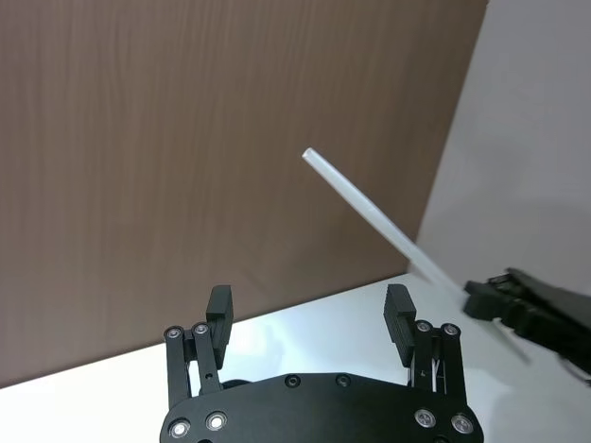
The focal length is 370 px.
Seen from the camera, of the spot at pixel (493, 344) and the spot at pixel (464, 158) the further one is the spot at pixel (464, 158).
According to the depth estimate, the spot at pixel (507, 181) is 70.8 centimeters from the camera.
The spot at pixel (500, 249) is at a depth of 72.9 centimeters.
